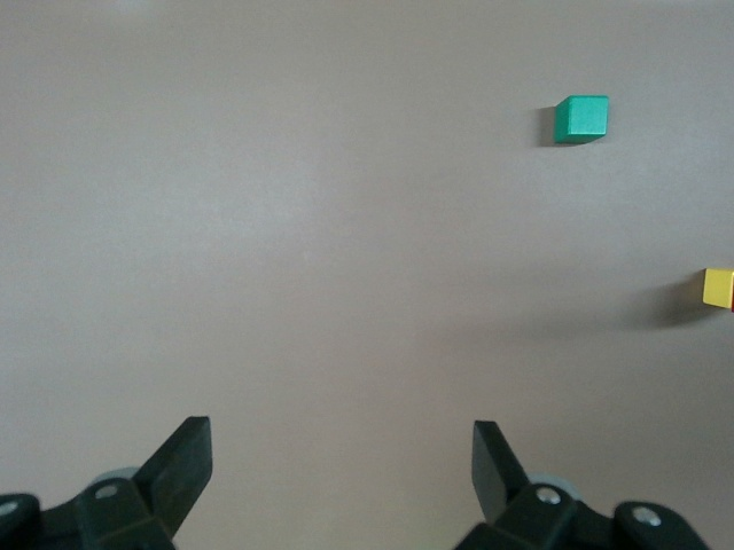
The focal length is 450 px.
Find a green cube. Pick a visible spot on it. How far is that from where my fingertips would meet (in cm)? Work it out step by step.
Where the fingertips would meet: pixel (342, 447), depth ≈ 16.4 cm
Green cube: pixel (582, 117), depth ≈ 55.8 cm
Ahead = object depth − fingertip depth = 55.8 − 16.4 = 39.4 cm
Right of the fingertips ≈ 27.8 cm
Down from the fingertips ≈ -26.8 cm
Distance = √(ahead² + right² + down²) = √(39.4² + 27.8² + (-26.8)²) = 55.2 cm
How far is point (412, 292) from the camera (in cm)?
63.6
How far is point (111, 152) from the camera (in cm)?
63.1
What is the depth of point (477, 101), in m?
0.606
